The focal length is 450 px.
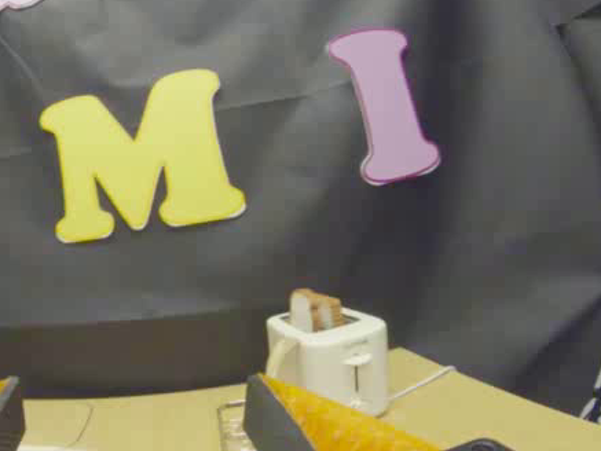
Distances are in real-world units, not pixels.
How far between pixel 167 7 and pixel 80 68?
0.756ft

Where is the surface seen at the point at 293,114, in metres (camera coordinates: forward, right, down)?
(0.775, -0.004, -0.216)

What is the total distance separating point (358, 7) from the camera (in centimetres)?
79.4

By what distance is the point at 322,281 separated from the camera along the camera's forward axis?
0.792 metres

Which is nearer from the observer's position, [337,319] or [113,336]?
[337,319]

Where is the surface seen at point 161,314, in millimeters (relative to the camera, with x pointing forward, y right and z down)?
(752, -236, 177)

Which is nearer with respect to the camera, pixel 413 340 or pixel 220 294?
pixel 220 294

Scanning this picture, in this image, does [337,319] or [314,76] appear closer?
[337,319]

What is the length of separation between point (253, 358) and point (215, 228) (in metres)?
0.276

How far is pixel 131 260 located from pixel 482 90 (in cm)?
76.2

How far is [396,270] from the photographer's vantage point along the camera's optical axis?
0.822 meters

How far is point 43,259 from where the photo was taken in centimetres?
74.1

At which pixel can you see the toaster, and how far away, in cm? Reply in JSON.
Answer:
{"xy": [330, 356], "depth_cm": 55.3}

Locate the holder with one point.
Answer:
[241, 447]

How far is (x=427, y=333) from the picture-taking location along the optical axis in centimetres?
84.7

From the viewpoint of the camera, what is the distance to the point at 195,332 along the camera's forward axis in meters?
0.766

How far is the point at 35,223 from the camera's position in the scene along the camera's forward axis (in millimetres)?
748

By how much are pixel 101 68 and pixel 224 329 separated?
24.09 inches

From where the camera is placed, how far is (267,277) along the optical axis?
77.4 cm
